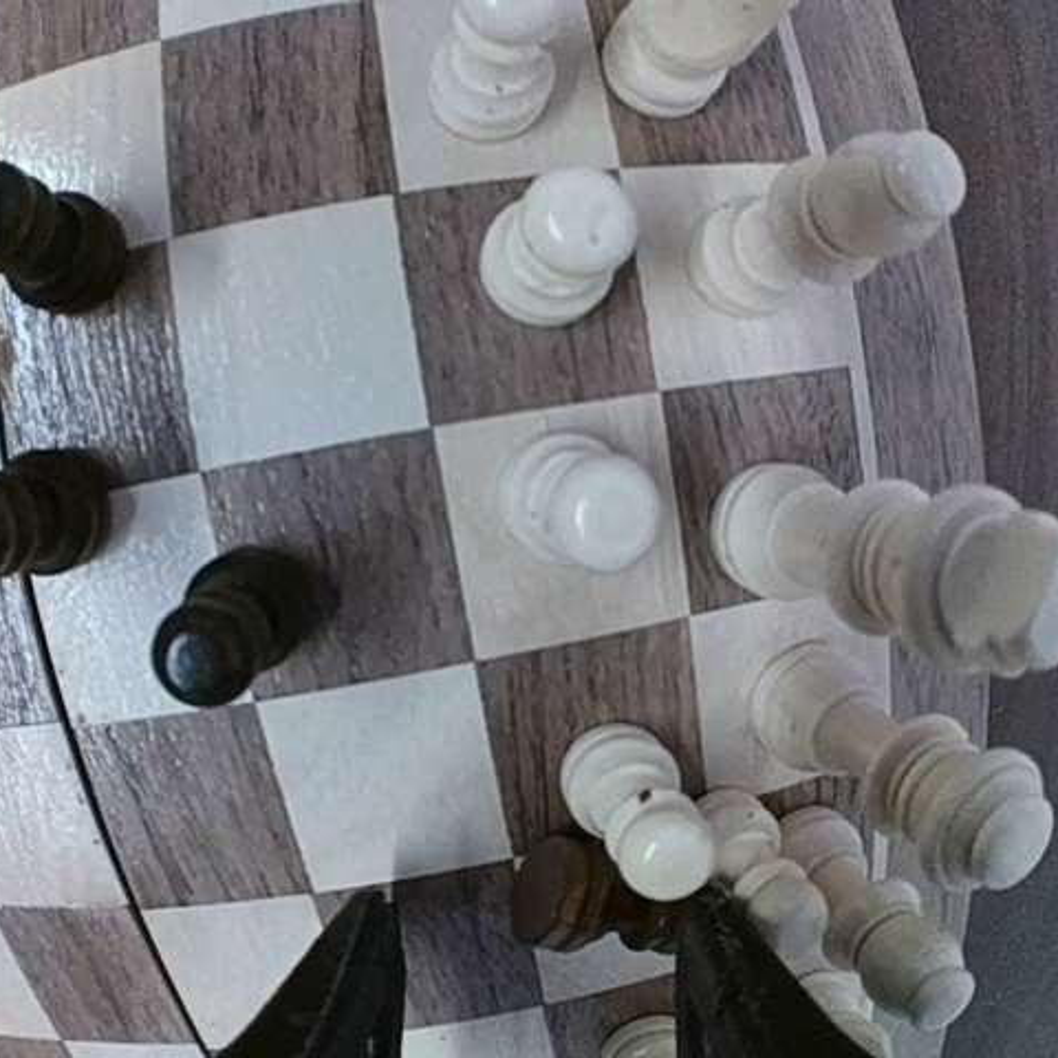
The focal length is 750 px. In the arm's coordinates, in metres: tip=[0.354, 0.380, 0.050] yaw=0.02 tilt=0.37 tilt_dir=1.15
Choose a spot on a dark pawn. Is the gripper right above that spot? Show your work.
Dark pawn: pixel (56, 243)
Spot straight below the gripper: (536, 924)
Error right in the picture ≈ -0.054 m
Error up in the picture ≈ 0.088 m
Picture right, in the arm's axes = (cos(yaw), sin(yaw)) = (cos(0.02), sin(0.02)) = (1.000, 0.020)
Picture up, in the arm's axes = (-sin(yaw), cos(yaw)) = (-0.020, 1.000)
Move = error right × picture right + error up × picture up = -0.054 × (1.000, 0.020) + 0.088 × (-0.020, 1.000) = (-0.056, 0.087) m
New position = tip + move = (0.354, 0.380) + (-0.056, 0.087) = (0.298, 0.467) m
Distance to move = √((-0.056)² + 0.087²) = 0.103 m
Lined up (within 0.02 m)? 0.103 ≥ 0.02, so no
